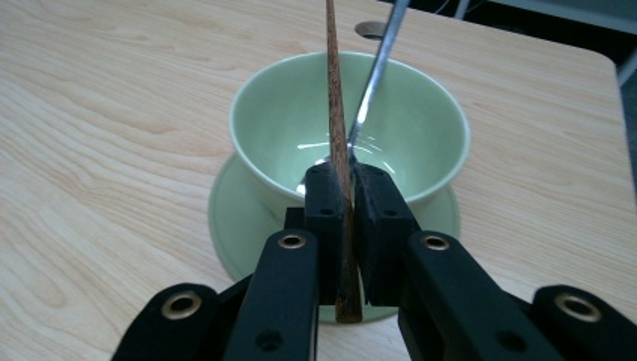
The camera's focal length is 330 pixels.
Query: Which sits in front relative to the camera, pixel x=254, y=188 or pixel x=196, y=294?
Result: pixel x=196, y=294
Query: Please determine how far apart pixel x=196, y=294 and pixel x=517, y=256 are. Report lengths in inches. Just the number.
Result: 7.7
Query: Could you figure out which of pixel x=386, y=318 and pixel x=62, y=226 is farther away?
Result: pixel x=62, y=226
